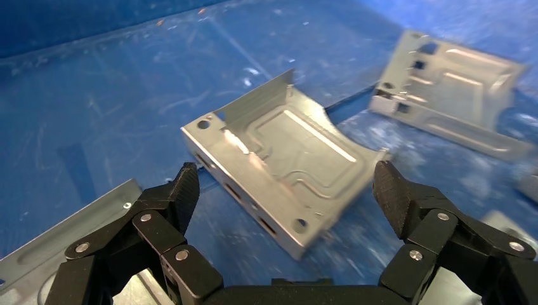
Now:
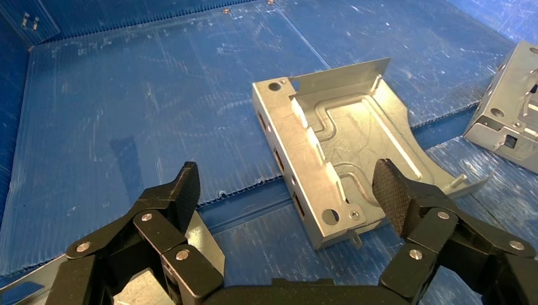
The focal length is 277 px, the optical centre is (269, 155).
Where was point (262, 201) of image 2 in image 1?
[205, 181]
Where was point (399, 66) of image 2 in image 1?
[317, 57]
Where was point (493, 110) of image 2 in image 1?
[385, 84]
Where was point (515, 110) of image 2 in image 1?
[401, 82]
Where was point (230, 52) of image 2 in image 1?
[166, 59]
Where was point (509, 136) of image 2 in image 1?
[401, 104]
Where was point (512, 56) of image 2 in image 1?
[400, 41]
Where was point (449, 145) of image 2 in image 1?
[358, 117]
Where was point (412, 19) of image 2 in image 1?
[327, 17]
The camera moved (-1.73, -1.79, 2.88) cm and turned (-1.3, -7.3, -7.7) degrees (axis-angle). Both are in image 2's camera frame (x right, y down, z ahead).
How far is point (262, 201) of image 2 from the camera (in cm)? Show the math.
Same point in image 1: (205, 181)
Lens distortion: small
With the camera's turn undone = (205, 181) rotated by (1.3, 7.3, 7.7) degrees = (239, 168)
Parallax in y = 168 - 201 = -33 px
Pixels from centre = 168 - 155 = 13 px
Depth = (focal length * move down - pixels from centre * move ahead) / parallax = (277 * (-1.79) - 13 * 2.88) / (-33) = (-495.83 - 37.44) / (-33) = -533.27 / (-33) = 16.2 cm
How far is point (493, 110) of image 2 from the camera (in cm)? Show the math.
Same point in image 1: (385, 84)
Lens distortion: small
With the camera's turn undone = (385, 84) rotated by (1.3, 7.3, 7.7) degrees = (440, 92)
Parallax in x = 440 - 493 = -53 px
Pixels from centre = 440 - 269 = 171 px
Depth = (focal length * move right - pixels from centre * move ahead) / parallax = (277 * (-1.73) - 171 * 2.88) / (-53) = (-479.21 - 492.48) / (-53) = -971.69 / (-53) = 18.3 cm
